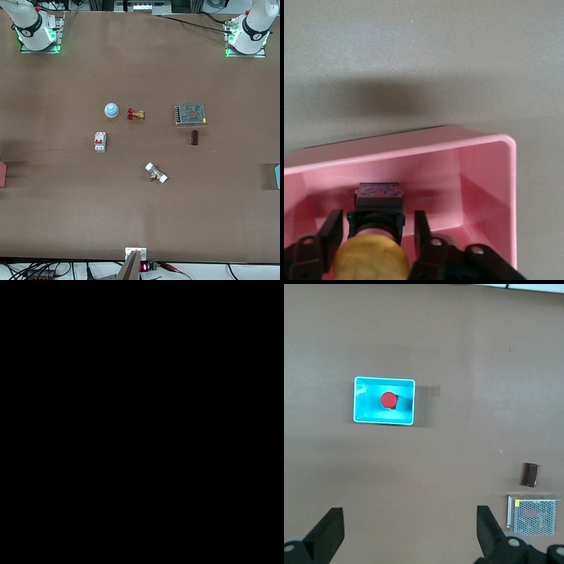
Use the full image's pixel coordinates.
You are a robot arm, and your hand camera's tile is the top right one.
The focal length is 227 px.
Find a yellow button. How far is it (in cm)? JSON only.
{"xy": [372, 260], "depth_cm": 10.5}
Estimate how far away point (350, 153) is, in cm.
12.8
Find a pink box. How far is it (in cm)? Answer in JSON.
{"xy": [468, 169], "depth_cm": 17.4}
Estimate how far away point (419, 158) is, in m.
0.185
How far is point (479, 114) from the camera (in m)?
0.183
